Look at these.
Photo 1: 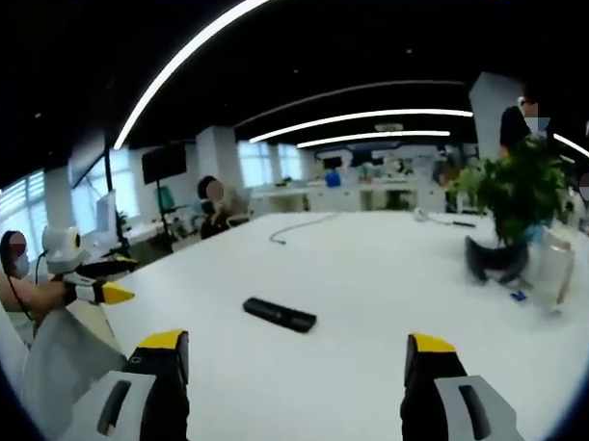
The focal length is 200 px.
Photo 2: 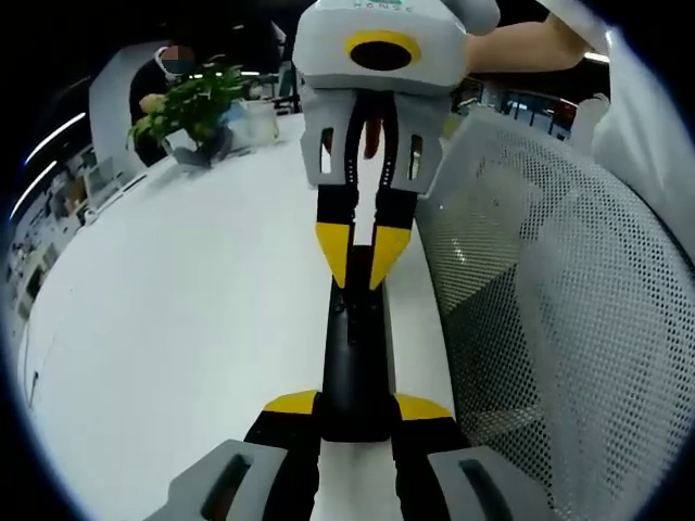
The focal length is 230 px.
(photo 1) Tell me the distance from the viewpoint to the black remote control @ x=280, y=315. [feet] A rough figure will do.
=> 1 ft
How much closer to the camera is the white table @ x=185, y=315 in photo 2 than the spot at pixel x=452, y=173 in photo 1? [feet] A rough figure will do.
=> 6 ft
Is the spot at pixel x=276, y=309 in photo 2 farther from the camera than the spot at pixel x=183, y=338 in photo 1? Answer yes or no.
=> Yes
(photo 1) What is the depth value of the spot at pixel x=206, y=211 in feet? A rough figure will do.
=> 9 ft
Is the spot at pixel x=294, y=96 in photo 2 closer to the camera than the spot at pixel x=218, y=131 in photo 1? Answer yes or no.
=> Yes
